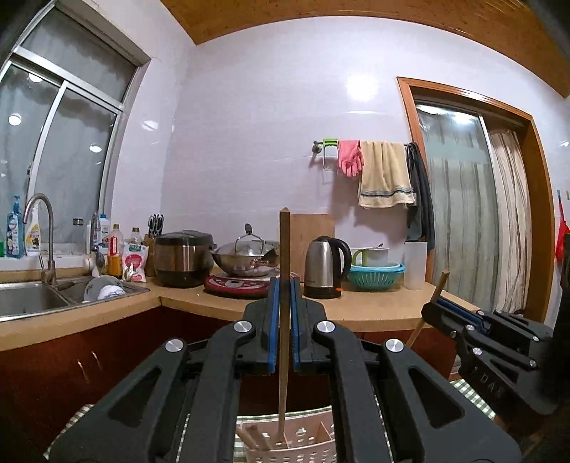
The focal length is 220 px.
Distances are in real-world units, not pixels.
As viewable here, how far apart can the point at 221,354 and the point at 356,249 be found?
38.13 inches

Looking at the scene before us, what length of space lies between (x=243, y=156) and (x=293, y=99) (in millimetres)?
512

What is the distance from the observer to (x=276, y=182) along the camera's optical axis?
4.128 feet

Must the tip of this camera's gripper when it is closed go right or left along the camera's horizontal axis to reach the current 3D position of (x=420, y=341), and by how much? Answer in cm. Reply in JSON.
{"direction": "right", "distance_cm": 42.1}

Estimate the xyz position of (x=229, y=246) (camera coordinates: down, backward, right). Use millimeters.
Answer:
(68, -869, -225)

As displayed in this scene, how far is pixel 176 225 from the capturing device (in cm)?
139.7

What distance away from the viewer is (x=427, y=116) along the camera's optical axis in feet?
4.265

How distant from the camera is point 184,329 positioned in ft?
2.302

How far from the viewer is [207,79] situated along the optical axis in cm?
144.3

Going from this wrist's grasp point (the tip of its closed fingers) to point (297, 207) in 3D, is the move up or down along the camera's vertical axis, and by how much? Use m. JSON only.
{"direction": "up", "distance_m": 0.159}

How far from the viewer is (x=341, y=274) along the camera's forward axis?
80.1 cm

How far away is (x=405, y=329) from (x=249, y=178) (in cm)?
112.9

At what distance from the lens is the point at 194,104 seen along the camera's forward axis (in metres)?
1.448

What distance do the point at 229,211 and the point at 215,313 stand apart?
0.765m

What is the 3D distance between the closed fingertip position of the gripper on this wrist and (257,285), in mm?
692

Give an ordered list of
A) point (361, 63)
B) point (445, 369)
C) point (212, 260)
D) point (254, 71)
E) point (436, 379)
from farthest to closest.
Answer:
point (254, 71) > point (361, 63) > point (212, 260) > point (445, 369) > point (436, 379)

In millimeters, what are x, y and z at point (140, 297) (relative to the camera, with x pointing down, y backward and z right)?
(250, -659, -539)

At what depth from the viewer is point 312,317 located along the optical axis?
8.7 centimetres

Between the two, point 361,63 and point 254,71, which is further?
point 254,71

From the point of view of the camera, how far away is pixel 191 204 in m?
1.381

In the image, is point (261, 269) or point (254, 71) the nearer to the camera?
point (261, 269)

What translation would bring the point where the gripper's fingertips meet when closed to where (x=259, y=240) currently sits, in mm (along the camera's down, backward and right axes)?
(5, -698, -99)

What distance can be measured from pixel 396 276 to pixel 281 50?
1.777 m

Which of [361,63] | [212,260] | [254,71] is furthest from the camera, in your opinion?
[254,71]

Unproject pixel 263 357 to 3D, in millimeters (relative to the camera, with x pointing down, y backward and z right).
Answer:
(43, -65, -8)

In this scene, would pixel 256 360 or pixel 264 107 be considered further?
pixel 264 107

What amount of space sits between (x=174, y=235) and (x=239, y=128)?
33.80 inches
